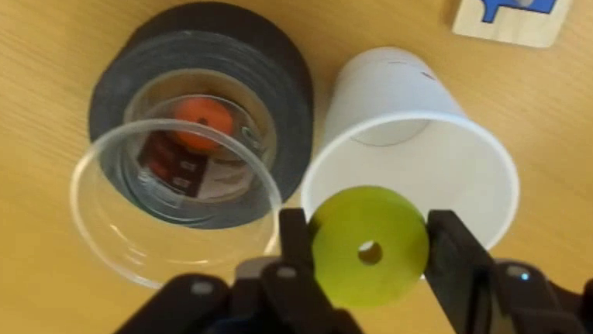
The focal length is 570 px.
1. ok so the point at x=362, y=32 and the black tape roll at x=216, y=51, which one is further away from the camera in this shot
Reply in plain English.
Seen from the camera, of the point at x=362, y=32 and the black tape roll at x=216, y=51 the further one is the point at x=362, y=32.
2. From where this photo was taken, how far away is the point at x=267, y=315? Reply in plain English.
The z-distance from the camera to the point at x=267, y=315 is 117 mm.
3. Next, the distance between the point at x=148, y=274 and the black tape roll at x=216, y=51. Reply in plain English.
The distance of the point at x=148, y=274 from the black tape roll at x=216, y=51 is about 114 mm.
4. What's the z-distance of the point at x=148, y=274 from the camera? Reply in plain English.
The distance between the camera and the point at x=148, y=274 comes out to 277 mm.
5. What is the true 3D distance from the point at x=269, y=133 to the point at x=492, y=22? Reply in plain English.
The Euclidean distance from the point at x=269, y=133 to the point at x=492, y=22 measures 128 mm.
6. How far off is the point at x=267, y=315 from the point at x=43, y=330? Reply in plain English.
Measured point to point, the point at x=43, y=330 and the point at x=267, y=315 are 405 mm apart.
